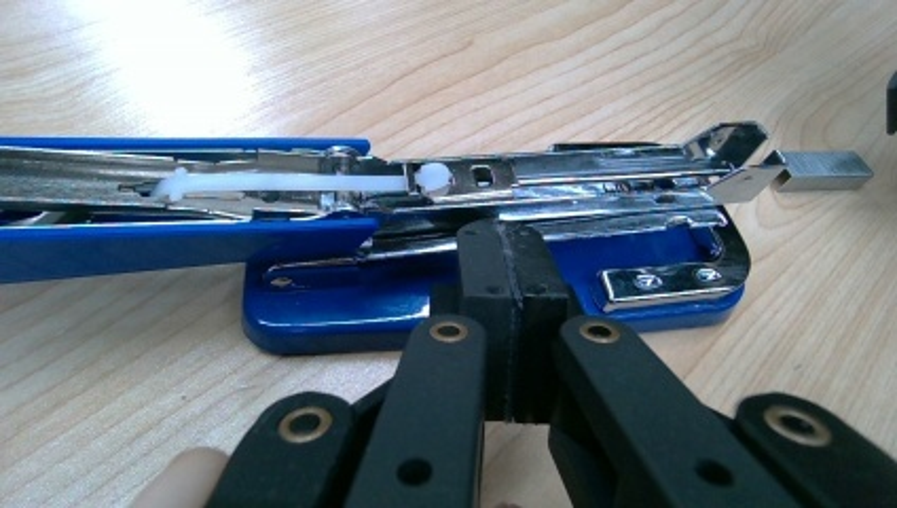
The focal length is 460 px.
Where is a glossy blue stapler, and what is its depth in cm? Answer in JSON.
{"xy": [337, 219], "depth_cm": 9.3}
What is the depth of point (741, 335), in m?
0.129
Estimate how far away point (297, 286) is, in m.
0.106
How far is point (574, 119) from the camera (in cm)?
17.2
